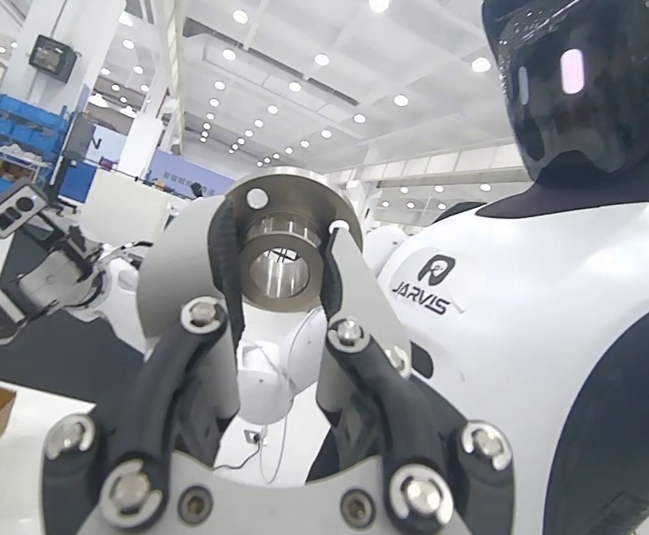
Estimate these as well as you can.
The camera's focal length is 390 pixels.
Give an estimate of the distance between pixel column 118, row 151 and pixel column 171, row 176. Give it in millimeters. 1031 mm
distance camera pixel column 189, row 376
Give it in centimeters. 8.1 cm
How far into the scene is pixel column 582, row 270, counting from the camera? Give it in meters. 0.285 m
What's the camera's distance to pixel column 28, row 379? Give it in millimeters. 1144 mm
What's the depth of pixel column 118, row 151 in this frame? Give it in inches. 249.7 in
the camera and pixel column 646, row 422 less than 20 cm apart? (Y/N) N
